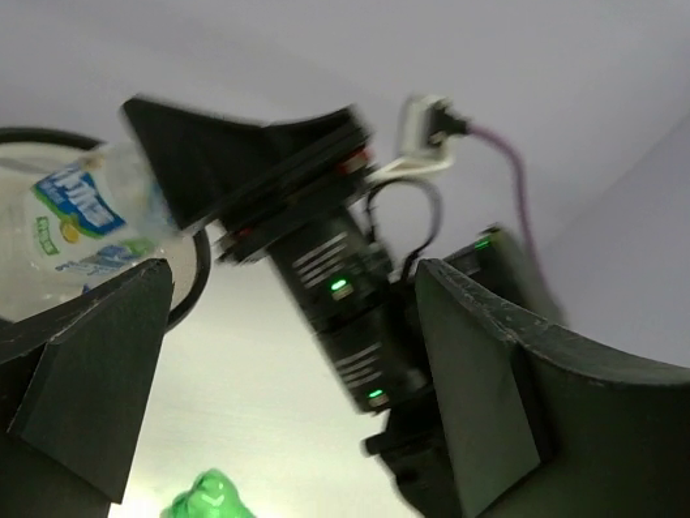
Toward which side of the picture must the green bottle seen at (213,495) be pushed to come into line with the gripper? right
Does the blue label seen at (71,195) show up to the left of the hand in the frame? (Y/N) Y
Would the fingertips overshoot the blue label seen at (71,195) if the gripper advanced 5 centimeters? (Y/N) N
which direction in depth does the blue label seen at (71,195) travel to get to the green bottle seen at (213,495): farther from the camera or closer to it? farther
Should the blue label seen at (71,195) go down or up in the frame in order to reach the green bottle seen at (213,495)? down
